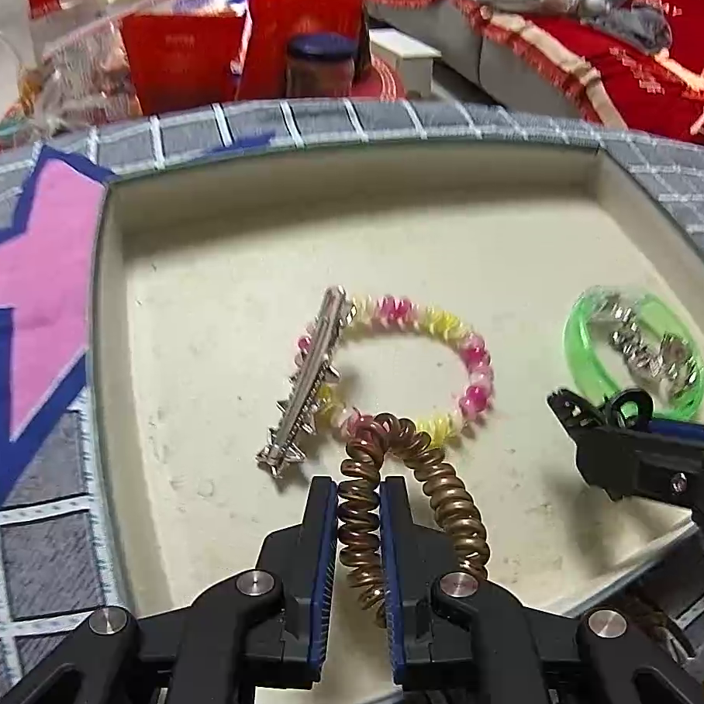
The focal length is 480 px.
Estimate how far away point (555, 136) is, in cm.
32.2
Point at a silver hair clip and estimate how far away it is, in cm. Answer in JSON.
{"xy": [317, 371], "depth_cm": 15.2}
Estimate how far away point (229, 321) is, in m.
0.18
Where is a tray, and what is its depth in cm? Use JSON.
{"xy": [214, 259], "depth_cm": 19.9}
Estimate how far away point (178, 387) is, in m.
0.16
